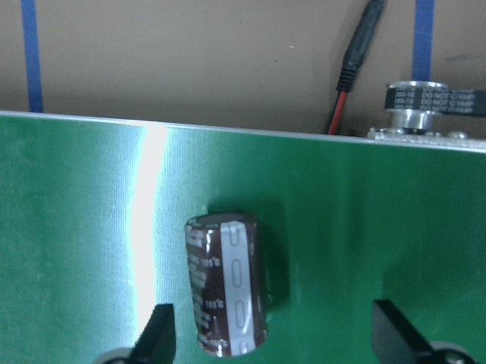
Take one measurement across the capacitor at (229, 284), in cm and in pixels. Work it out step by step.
Real span ~ 2.9 cm
Endpoints: (191, 288), (259, 281)
Apparent span = sqrt((259 - 191)**2 + (288 - 281)**2) = 68 px
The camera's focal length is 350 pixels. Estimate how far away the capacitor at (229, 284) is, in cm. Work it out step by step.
Depth = focal length * real span / apparent span = 350 * 2.9 / 68 = 14.9 cm
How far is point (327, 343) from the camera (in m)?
0.161
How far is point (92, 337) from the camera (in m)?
0.177
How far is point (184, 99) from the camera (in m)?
0.222
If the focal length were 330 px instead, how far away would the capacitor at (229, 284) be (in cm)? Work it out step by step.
Depth = focal length * real span / apparent span = 330 * 2.9 / 68 = 14.1 cm
